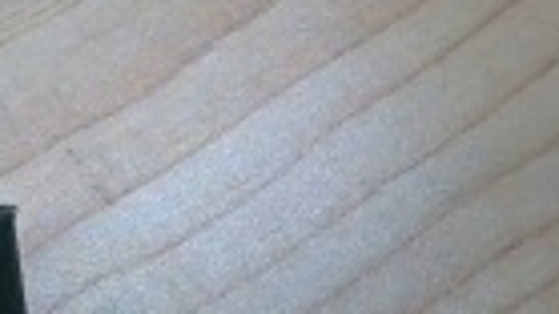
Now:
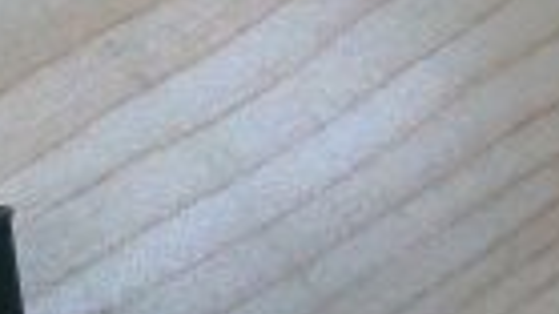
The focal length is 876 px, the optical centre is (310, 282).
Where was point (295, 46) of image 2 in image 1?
[268, 156]
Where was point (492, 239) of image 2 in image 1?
out of view
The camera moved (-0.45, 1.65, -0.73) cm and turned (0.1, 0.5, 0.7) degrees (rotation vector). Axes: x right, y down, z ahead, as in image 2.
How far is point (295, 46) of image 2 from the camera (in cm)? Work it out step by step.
Match in image 1: (268, 156)
Lens distortion: small
Without the rotation = (268, 156) rotated by (-0.1, -0.5, -0.7) degrees = (259, 158)
Disparity in y = 158 - 46 = 112 px
Pixels from centre = 158 - 282 = -124 px
Depth = (focal length * move down - pixels from centre * move ahead) / disparity = (876 * 1.65 - (-124) * (-0.73)) / 112 = (1445.4 - 90.52) / 112 = 1354.88 / 112 = 12.1 cm
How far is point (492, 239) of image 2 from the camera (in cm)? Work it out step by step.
Match in image 1: out of view, so can't triangulate
Depth by eye: about 10.8 cm
